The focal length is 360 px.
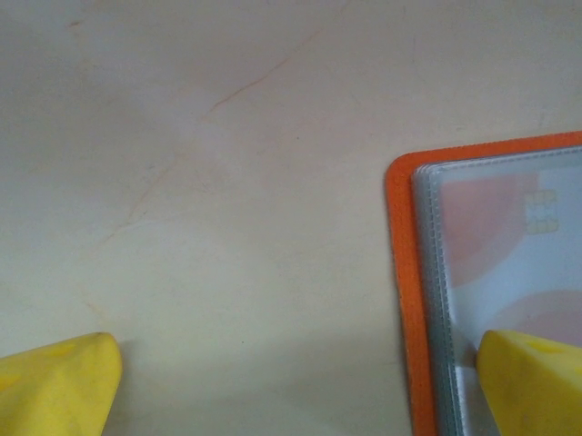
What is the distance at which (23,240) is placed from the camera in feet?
0.317

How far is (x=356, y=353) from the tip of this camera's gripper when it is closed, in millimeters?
18

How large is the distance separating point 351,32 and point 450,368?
0.311 feet

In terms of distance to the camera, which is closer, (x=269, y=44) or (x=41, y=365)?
(x=41, y=365)

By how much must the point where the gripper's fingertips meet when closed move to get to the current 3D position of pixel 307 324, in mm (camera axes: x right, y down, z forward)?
(3, -5, 6)

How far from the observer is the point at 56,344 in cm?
8.4

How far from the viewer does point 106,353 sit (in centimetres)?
8.9

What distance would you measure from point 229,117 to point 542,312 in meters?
0.100

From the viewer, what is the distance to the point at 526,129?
100 millimetres

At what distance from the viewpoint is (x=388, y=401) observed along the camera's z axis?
3.94 inches

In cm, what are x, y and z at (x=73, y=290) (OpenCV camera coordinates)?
(-6.0, 2.0, 9.7)

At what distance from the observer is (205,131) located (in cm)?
9.8

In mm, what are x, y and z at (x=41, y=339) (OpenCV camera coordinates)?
(-69, 33, 97)

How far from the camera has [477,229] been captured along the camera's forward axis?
3.81 inches

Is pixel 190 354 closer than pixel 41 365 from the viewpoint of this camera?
No

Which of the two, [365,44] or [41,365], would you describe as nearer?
[41,365]

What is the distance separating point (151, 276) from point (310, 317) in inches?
1.78

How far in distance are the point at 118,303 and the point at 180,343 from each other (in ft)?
0.066

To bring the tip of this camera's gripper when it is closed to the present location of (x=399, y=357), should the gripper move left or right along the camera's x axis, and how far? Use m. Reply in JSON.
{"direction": "right", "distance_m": 0.029}

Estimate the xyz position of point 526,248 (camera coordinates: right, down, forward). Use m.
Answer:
(0.064, 0.008, 0.097)

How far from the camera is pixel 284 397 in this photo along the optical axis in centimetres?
9.9

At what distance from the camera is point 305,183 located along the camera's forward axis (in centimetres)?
9.9

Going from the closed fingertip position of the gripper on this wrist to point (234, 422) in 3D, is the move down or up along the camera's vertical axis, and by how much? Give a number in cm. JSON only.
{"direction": "down", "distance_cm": 2.2}

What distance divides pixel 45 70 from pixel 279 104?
6.4 centimetres

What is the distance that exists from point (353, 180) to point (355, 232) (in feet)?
0.048
